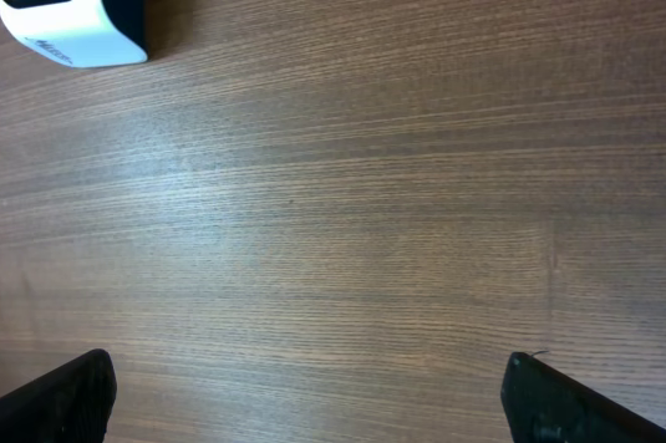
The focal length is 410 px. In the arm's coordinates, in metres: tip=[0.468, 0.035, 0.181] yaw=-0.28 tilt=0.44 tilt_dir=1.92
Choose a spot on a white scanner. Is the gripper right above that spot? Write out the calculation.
White scanner: pixel (84, 32)
Spot straight below the gripper: (384, 252)
Error right in the picture ≈ -0.205 m
Error up in the picture ≈ 0.151 m
Picture right, in the arm's axes = (cos(yaw), sin(yaw)) = (cos(-0.28), sin(-0.28)) = (0.961, -0.276)
Picture up, in the arm's axes = (-sin(yaw), cos(yaw)) = (0.276, 0.961)
Move = error right · picture right + error up · picture up = -0.205 · (0.961, -0.276) + 0.151 · (0.276, 0.961) = (-0.155, 0.202) m
Target = tip + move = (0.468, 0.035) + (-0.155, 0.202) = (0.313, 0.237) m
Distance to move = √((-0.155)² + 0.202²) = 0.255 m
Lined up (within 0.02 m)? 0.255 ≥ 0.02, so no
